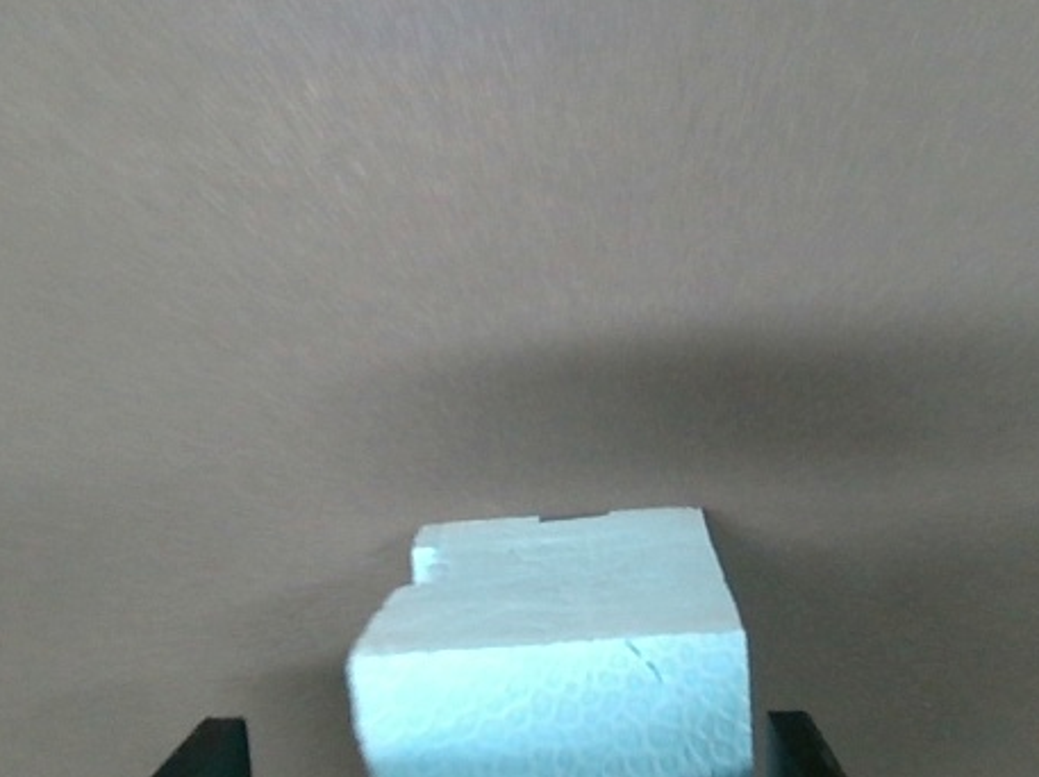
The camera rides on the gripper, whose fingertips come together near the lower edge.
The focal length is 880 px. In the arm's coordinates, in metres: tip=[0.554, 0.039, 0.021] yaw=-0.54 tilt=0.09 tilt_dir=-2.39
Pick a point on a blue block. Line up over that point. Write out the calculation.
Blue block: at (560, 757)
Where the gripper would land: (511, 772)
Offset right in the picture ≈ 0.010 m
Offset up in the picture ≈ 0.024 m
Picture right, in the arm's axes = (cos(yaw), sin(yaw)) = (cos(-0.54), sin(-0.54)) = (0.858, -0.514)
Picture up, in the arm's axes = (-sin(yaw), cos(yaw)) = (0.514, 0.858)
Move = offset right × picture right + offset up × picture up = 0.010 × (0.858, -0.514) + 0.024 × (0.514, 0.858) = (0.021, 0.015) m
Target = tip + move = (0.554, 0.039) + (0.021, 0.015) = (0.575, 0.054) m
Distance to move = √(0.021² + 0.015²) = 0.026 m
Lined up to begin with (within 0.02 m)? 0.026 ≥ 0.02, so no
